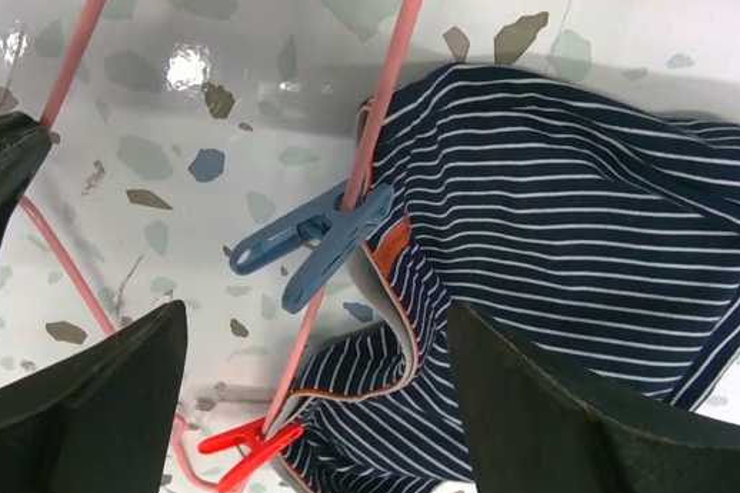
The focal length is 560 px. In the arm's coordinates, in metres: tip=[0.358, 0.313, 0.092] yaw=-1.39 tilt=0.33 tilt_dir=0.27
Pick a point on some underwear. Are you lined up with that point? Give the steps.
Underwear: pixel (600, 225)
Spot straight below the gripper: (317, 292)
Gap right in the image ~ 0.105 m
Gap up in the image ~ -0.009 m (measured in the arm's xy plane; from this camera angle, the point appears above the landing spot)
Image right, in the arm's axes = (cos(yaw), sin(yaw)) = (cos(-1.39), sin(-1.39)) = (0.180, -0.984)
Image up, in the arm's axes = (-sin(yaw), cos(yaw)) = (0.984, 0.180)
Move = gap right * image right + gap up * image up = 0.105 * (0.180, -0.984) + (-0.009) * (0.984, 0.180) = (0.010, -0.105) m
New position = tip + move = (0.358, 0.313) + (0.010, -0.105) = (0.368, 0.208) m
Distance to move = sqrt(0.010**2 + (-0.105)**2) = 0.105 m
Lined up (within 0.02 m)? 0.105 >= 0.02, so no
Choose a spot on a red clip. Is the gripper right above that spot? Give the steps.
Red clip: pixel (247, 433)
Spot straight below the gripper: (317, 292)
Gap right in the image ~ -0.037 m
Gap up in the image ~ -0.128 m
Image right, in the arm's axes = (cos(yaw), sin(yaw)) = (cos(-1.39), sin(-1.39)) = (0.180, -0.984)
Image up, in the arm's axes = (-sin(yaw), cos(yaw)) = (0.984, 0.180)
Move = gap right * image right + gap up * image up = -0.037 * (0.180, -0.984) + (-0.128) * (0.984, 0.180) = (-0.133, 0.013) m
New position = tip + move = (0.358, 0.313) + (-0.133, 0.013) = (0.225, 0.326) m
Distance to move = sqrt((-0.133)**2 + 0.013**2) = 0.134 m
Lined up (within 0.02 m)? 0.134 >= 0.02, so no
